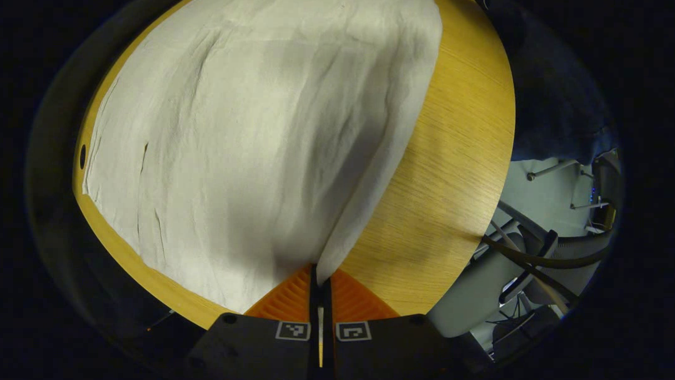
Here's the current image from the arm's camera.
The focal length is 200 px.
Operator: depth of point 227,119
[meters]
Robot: Approximately 0.121 m.
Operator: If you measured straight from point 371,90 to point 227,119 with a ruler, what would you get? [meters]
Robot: About 0.105 m.
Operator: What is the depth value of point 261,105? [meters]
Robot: Its depth is about 0.120 m.
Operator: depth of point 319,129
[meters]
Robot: 0.124 m or so.
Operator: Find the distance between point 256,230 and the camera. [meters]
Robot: The camera is 0.139 m from point 256,230.
